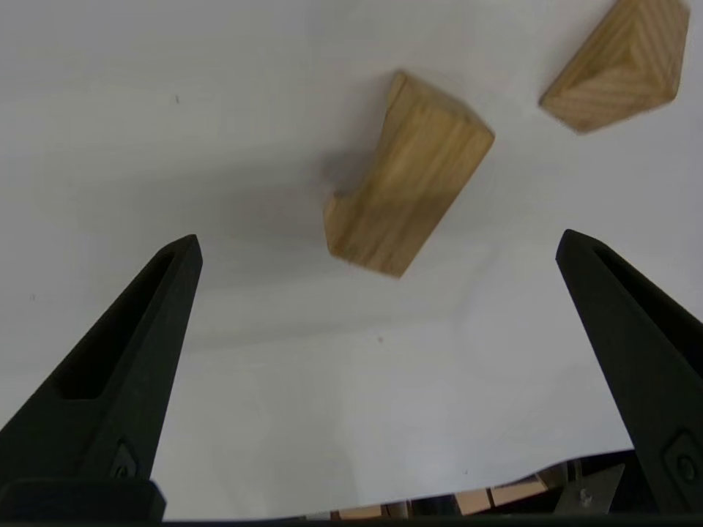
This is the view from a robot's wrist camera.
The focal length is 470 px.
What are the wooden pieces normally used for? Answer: They look like toy blocks, which are used for stacking and building.
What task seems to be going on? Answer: The gripper seems to be getting ready to pick up a wooden block.
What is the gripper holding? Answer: Nothing
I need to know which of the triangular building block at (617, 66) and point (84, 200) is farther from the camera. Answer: point (84, 200)
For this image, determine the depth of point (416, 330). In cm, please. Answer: 23.0
